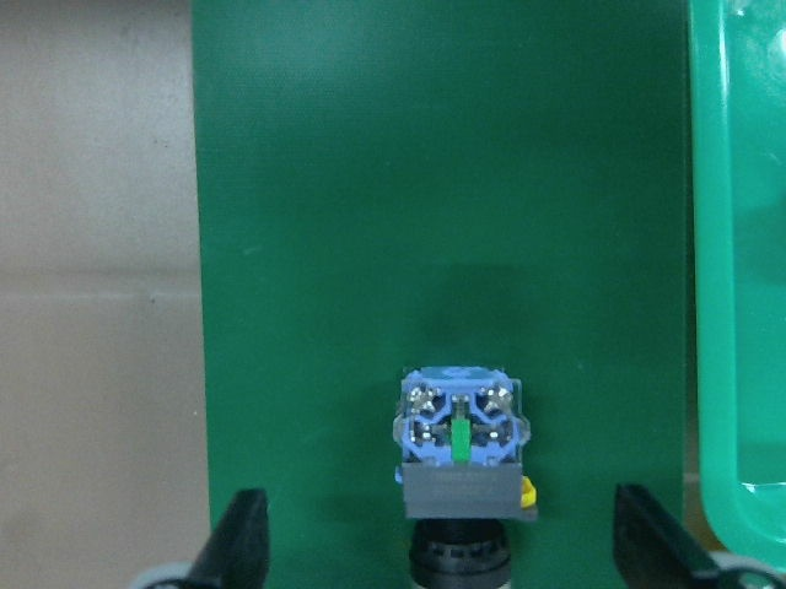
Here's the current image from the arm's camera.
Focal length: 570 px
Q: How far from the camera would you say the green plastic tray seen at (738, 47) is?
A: 0.235 m.
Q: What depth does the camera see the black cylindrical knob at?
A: 0.159 m.
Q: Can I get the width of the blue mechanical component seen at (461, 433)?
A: 0.037 m.
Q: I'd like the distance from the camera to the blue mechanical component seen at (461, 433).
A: 0.150 m.
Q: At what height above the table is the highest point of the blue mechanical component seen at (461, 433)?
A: 0.097 m.
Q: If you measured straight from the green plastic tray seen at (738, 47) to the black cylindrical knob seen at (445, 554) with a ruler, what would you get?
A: 0.230 m.
